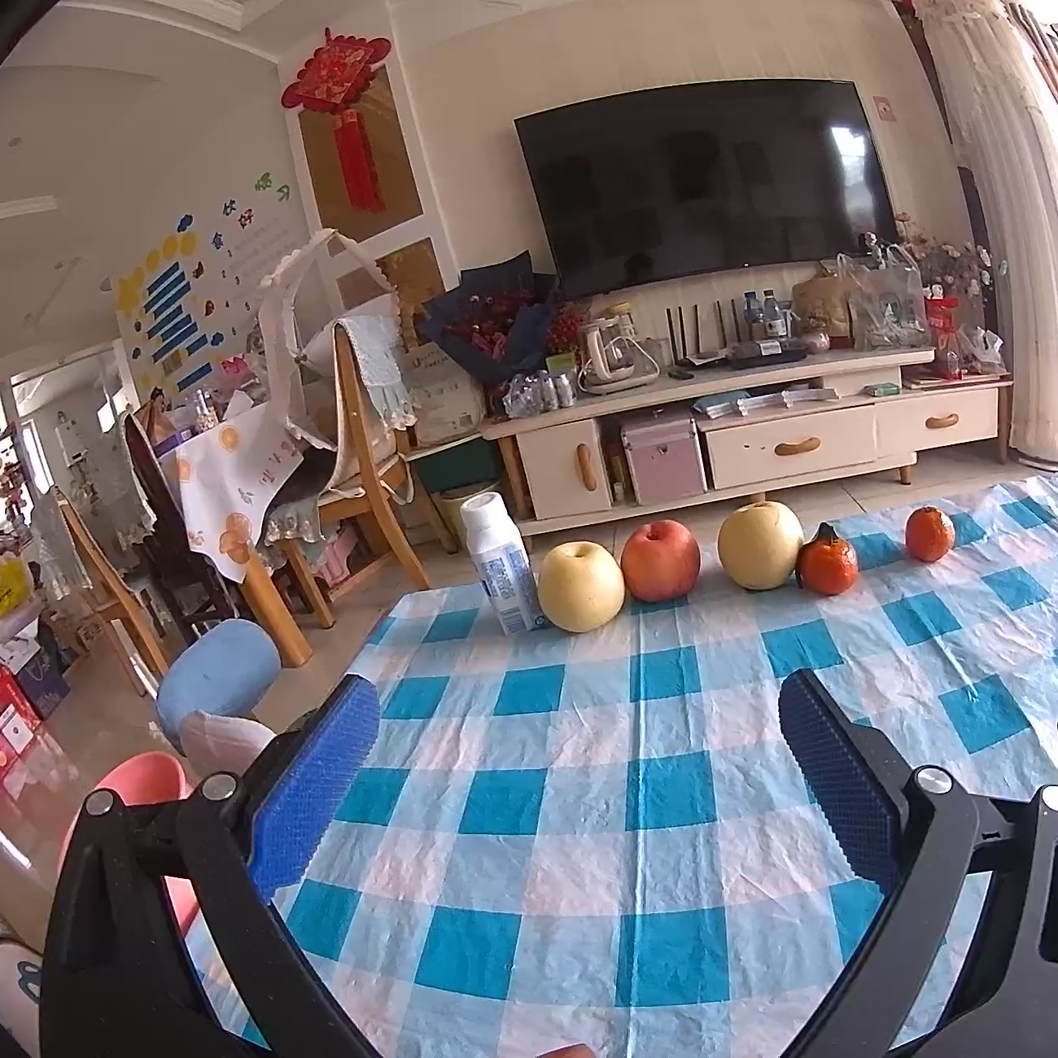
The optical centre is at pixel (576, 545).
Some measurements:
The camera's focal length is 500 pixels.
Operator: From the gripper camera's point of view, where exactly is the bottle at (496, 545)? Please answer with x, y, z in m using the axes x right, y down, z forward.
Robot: -0.076, 0.006, 0.438
